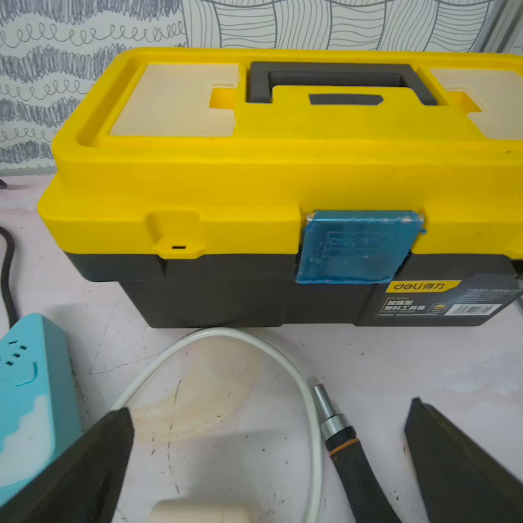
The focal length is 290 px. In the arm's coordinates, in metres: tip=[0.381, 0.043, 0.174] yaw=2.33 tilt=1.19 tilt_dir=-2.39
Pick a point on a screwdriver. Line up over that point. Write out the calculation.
Screwdriver: pixel (344, 448)
Going straight down, the gripper lands at: (261, 486)
Gap right in the picture ≈ 0.060 m
Gap up in the picture ≈ 0.020 m
Picture right, in the arm's axes = (cos(yaw), sin(yaw)) = (cos(2.33), sin(2.33)) = (-0.688, 0.725)
Picture up, in the arm's axes = (-sin(yaw), cos(yaw)) = (-0.725, -0.688)
Move = gap right · picture right + gap up · picture up = 0.060 · (-0.688, 0.725) + 0.020 · (-0.725, -0.688) = (-0.056, 0.030) m
Target = tip + move = (0.381, 0.043) + (-0.056, 0.030) = (0.325, 0.073) m
Distance to move = √((-0.056)² + 0.030²) = 0.064 m
Lined up already (within 0.02 m)? 0.064 ≥ 0.02, so no
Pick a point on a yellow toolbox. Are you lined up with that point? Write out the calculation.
Yellow toolbox: pixel (305, 182)
Going straight down, the gripper lands at: (261, 486)
Gap right in the picture ≈ 0.019 m
Gap up in the picture ≈ 0.102 m
Picture right, in the arm's axes = (cos(yaw), sin(yaw)) = (cos(2.33), sin(2.33)) = (-0.688, 0.725)
Picture up, in the arm's axes = (-sin(yaw), cos(yaw)) = (-0.725, -0.688)
Move = gap right · picture right + gap up · picture up = 0.019 · (-0.688, 0.725) + 0.102 · (-0.725, -0.688) = (-0.087, -0.056) m
Target = tip + move = (0.381, 0.043) + (-0.087, -0.056) = (0.294, -0.013) m
Distance to move = √((-0.087)² + (-0.056)²) = 0.103 m
Lined up (within 0.02 m)? 0.103 ≥ 0.02, so no
